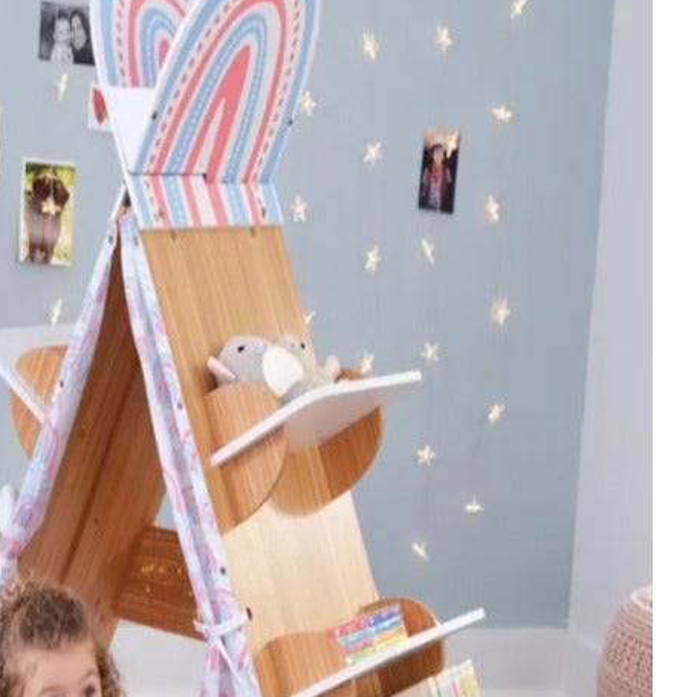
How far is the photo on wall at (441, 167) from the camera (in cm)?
418.4
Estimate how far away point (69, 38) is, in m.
3.965
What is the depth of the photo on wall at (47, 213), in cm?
403.1
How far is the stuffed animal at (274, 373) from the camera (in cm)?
241.0
